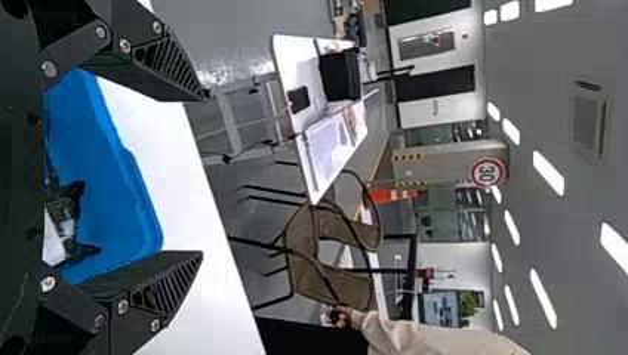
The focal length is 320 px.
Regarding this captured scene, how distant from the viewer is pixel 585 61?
133.73 inches

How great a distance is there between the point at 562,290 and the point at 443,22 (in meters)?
6.070

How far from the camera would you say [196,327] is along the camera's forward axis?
1.654 feet

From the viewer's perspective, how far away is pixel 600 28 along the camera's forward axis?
121.38 inches

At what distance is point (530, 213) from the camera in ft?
18.860

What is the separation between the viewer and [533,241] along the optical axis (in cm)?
565.9

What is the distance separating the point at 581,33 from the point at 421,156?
4.435 metres

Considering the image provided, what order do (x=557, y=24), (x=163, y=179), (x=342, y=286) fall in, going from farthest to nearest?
(x=557, y=24) → (x=342, y=286) → (x=163, y=179)

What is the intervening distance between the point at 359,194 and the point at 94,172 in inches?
182.30

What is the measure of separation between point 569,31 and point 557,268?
329.6cm

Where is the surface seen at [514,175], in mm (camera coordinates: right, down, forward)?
(4188, -22, 6658)

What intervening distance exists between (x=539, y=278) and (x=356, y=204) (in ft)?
12.003

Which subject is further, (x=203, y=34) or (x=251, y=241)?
(x=203, y=34)

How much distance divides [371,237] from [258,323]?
40.44 inches

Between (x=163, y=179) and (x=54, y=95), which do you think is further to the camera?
(x=163, y=179)

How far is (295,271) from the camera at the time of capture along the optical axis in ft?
5.419

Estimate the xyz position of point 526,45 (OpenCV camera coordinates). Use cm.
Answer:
(341.6, -212.1, 511.2)

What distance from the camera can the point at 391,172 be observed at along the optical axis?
8.038 m

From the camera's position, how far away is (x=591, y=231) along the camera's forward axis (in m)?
3.613

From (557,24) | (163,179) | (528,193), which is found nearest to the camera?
(163,179)

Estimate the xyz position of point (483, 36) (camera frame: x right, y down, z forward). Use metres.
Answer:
(3.892, -3.234, 7.313)

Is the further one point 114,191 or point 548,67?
point 548,67

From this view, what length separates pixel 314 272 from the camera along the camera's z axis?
1804mm
